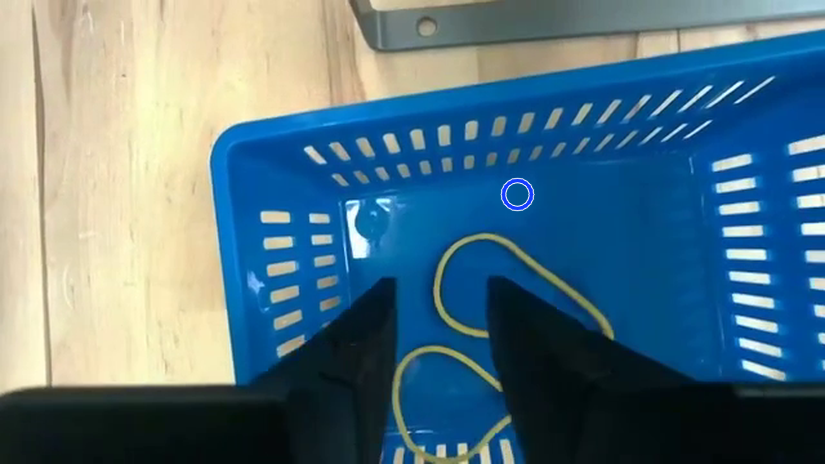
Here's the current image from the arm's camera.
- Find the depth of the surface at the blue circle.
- 145 mm.
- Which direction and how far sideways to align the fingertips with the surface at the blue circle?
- 26 mm right.
